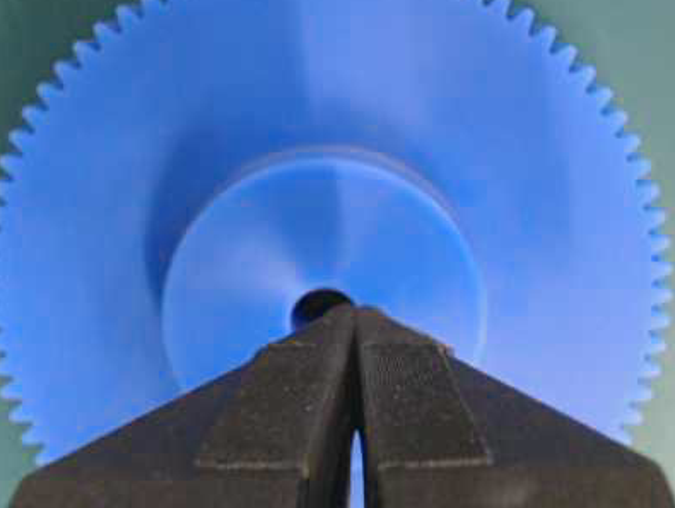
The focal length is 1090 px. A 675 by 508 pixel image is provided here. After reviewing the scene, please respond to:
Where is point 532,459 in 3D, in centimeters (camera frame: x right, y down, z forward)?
(1.8, 1.9, 9.9)

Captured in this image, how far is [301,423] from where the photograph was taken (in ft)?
0.368

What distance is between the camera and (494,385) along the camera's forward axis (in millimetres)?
123

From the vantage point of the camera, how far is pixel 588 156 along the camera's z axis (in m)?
0.197

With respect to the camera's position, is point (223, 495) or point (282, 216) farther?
point (282, 216)

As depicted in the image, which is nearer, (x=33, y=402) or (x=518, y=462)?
(x=518, y=462)

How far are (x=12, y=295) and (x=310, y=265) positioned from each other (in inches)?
2.22

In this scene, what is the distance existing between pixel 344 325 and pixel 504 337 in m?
0.061

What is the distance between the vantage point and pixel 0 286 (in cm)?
20.3

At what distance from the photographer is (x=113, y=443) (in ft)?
0.349

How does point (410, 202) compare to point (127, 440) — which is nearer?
point (127, 440)

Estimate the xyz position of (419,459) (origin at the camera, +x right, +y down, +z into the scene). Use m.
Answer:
(0.008, 0.019, 0.101)

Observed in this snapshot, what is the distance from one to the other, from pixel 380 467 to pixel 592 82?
0.121 metres

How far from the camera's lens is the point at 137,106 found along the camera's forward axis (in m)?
0.195

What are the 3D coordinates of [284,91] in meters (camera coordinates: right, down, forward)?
(-0.009, -0.029, 0.194)

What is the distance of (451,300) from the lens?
0.195m

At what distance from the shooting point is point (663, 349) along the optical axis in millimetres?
216

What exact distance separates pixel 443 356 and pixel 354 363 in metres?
0.018

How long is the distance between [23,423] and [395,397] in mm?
123

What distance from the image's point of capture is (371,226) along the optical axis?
19.2 cm
